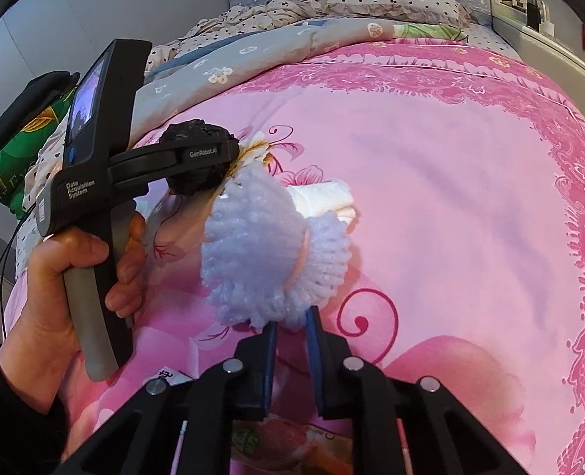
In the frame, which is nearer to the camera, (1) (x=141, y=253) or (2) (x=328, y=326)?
(2) (x=328, y=326)

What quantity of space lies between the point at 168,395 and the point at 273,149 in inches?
8.17

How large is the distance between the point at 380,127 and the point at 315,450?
0.244 metres

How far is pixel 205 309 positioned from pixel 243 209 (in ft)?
0.229

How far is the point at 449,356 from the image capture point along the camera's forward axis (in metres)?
0.094

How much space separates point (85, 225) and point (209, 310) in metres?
0.093

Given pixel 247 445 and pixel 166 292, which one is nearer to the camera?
pixel 247 445

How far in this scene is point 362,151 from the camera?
0.642 feet

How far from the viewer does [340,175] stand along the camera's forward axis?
186mm

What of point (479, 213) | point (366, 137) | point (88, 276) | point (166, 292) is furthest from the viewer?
point (366, 137)

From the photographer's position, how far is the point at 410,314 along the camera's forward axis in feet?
0.377

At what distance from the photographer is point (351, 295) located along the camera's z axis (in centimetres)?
13.2

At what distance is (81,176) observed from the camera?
86 mm

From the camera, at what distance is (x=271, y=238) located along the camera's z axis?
0.118 meters

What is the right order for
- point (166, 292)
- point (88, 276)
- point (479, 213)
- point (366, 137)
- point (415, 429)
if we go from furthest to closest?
point (366, 137), point (166, 292), point (479, 213), point (88, 276), point (415, 429)

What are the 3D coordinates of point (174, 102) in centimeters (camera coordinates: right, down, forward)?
(-20.8, -24.7, 36.8)

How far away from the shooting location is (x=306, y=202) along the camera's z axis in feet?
0.464

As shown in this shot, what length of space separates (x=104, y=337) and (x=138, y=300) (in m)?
0.037

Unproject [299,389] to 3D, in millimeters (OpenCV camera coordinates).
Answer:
(4, 74, 106)

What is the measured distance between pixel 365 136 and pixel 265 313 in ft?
0.574

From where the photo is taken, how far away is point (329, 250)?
0.420 feet

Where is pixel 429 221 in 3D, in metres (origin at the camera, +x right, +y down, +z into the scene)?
(0.088, -0.012, 0.144)

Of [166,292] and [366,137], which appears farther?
[366,137]
